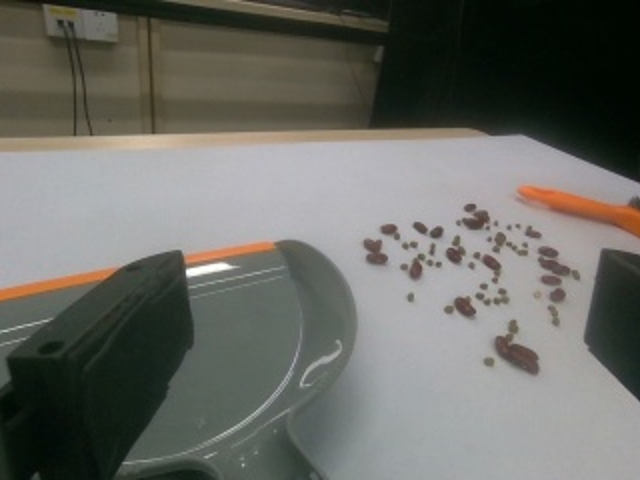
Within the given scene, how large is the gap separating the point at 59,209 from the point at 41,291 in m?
0.10

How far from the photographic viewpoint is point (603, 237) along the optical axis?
0.39 m

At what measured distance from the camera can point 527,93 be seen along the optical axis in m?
1.12

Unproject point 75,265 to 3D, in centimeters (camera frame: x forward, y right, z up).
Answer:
(25.1, -13.7, -1.4)

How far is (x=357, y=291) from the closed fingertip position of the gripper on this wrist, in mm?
156

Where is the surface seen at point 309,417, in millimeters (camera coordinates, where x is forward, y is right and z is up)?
(184, -4, -75)

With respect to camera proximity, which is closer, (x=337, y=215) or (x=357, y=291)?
(x=357, y=291)

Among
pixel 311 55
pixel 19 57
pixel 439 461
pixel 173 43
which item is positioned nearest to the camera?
pixel 439 461

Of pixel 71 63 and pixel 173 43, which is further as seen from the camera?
pixel 173 43

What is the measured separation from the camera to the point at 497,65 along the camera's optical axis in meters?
1.25

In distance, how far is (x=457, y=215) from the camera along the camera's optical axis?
1.266 ft

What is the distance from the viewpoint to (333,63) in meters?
1.69

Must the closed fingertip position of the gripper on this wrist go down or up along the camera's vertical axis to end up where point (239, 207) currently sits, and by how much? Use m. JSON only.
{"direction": "up", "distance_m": 0.033}

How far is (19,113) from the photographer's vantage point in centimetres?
122.8

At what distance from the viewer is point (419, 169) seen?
1.567 feet

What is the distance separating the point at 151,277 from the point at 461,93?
1.52 m

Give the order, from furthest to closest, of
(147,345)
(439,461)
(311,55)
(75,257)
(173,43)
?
(311,55) > (173,43) > (75,257) > (439,461) > (147,345)

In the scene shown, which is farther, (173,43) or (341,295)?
(173,43)

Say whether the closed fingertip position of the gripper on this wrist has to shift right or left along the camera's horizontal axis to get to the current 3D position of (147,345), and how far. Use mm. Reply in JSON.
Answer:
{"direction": "left", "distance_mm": 45}

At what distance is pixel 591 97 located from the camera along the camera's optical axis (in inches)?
36.79

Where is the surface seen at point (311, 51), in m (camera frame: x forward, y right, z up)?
(1.627, -0.031, 0.708)

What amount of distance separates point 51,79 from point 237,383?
4.451 ft

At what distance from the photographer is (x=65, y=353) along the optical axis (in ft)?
0.19

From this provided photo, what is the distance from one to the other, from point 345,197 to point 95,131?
124.7 cm

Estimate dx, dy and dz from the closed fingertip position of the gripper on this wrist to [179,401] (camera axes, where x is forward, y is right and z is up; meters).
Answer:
(0.065, -0.073, -0.057)

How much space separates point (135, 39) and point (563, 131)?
4.010 ft

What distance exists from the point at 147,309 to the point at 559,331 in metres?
0.26
